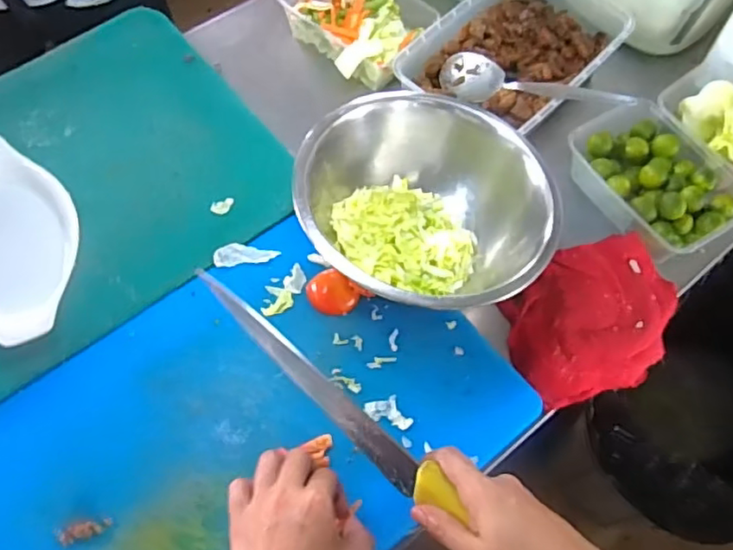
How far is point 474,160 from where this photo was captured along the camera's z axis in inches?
22.09

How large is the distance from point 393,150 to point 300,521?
0.32 metres

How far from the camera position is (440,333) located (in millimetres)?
571

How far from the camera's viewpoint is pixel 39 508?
49.0cm

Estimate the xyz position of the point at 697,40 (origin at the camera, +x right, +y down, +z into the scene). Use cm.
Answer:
(38.2, -27.0, 71.0)

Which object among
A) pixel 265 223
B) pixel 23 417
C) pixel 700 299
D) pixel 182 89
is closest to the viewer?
pixel 23 417

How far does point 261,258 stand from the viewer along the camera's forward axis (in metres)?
0.60

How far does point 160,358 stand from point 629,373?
0.44m

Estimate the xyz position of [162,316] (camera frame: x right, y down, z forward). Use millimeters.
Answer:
(-190, 38, 574)

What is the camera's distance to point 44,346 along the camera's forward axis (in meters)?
0.54

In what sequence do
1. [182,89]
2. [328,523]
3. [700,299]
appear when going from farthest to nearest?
[700,299]
[182,89]
[328,523]

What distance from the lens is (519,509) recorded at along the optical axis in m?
0.41

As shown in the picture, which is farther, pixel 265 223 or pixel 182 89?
pixel 182 89

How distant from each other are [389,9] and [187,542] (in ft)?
1.96

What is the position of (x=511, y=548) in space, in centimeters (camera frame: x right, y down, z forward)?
(9.2, 17.4, 39.2)

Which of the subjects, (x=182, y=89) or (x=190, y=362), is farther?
(x=182, y=89)

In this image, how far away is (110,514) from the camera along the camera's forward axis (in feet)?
1.63

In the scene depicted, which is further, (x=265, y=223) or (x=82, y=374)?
(x=265, y=223)

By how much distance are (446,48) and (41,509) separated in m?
0.60

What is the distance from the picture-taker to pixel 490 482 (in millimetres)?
425

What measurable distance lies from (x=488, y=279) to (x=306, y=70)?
0.34 metres

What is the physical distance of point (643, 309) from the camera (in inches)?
23.88

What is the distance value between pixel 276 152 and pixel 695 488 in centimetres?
70.4
